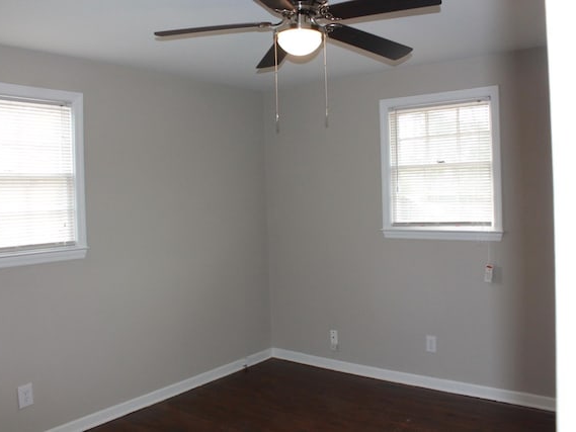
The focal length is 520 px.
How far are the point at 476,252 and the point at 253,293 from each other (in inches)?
79.0

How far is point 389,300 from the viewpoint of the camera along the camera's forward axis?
4.18 metres

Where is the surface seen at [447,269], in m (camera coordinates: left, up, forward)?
(-1.20, -0.40, 3.89)

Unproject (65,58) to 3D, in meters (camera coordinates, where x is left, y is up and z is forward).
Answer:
(1.43, 1.01, 3.36)

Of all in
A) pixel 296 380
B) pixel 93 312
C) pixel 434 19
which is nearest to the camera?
pixel 434 19

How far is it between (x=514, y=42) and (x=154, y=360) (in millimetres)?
3355

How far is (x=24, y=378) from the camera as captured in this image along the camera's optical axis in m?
3.17

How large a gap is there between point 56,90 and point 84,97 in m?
0.19

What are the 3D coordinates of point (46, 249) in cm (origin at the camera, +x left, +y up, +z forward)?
(152, -21, 329)

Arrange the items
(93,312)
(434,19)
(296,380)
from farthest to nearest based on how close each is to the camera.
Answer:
(296,380) > (93,312) > (434,19)

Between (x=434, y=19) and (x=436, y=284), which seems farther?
(x=436, y=284)

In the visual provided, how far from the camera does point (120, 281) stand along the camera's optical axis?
3.71m

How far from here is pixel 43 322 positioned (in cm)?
326

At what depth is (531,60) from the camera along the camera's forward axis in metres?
3.48

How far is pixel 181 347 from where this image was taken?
4.13m

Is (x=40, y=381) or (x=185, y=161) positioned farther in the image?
(x=185, y=161)

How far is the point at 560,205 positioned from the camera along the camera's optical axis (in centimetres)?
52

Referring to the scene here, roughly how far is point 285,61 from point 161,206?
1430 millimetres

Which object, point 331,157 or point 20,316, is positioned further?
point 331,157

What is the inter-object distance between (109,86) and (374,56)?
72.2 inches

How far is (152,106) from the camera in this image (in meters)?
3.89

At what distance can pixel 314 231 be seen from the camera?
15.0 feet

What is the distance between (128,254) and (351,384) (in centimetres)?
200
